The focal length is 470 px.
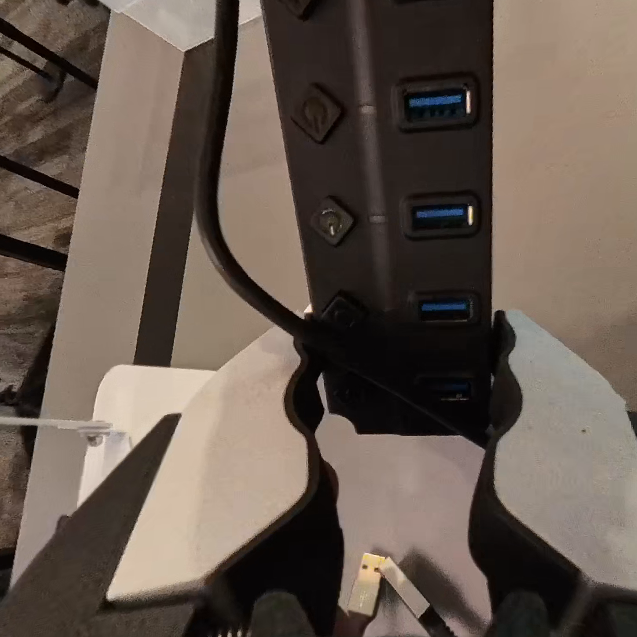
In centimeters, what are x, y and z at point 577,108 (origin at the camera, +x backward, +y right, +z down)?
(-20.1, 12.0, -9.5)

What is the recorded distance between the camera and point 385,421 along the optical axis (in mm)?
124

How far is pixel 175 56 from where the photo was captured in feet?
1.471

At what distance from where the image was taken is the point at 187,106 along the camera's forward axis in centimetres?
41.7

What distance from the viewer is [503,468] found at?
71mm

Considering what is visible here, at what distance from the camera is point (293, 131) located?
10.4 cm

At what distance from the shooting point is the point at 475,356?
109 mm

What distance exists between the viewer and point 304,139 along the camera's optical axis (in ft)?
0.339

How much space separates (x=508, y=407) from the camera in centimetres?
8.9

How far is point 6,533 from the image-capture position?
2.149 meters
